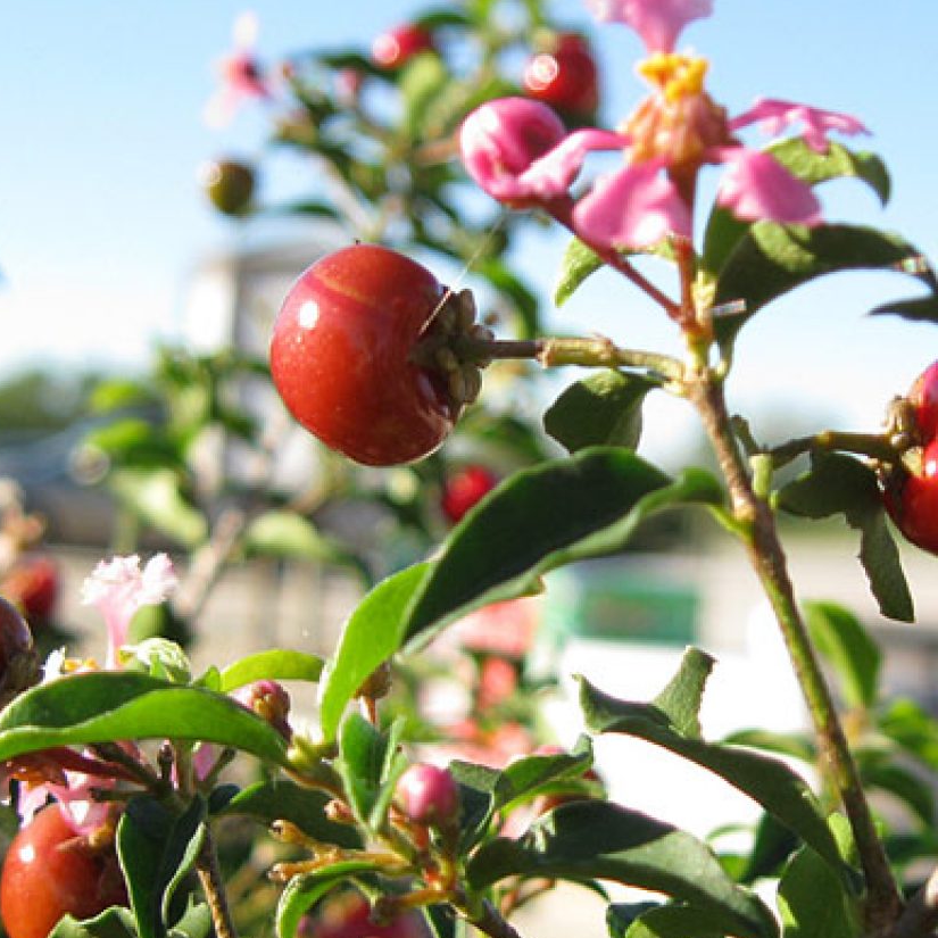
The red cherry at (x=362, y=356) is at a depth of 6.3in.
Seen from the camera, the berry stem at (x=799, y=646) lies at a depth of 5.9in.
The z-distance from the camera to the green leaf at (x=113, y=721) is 5.9in.
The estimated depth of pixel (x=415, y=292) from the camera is 6.4in.
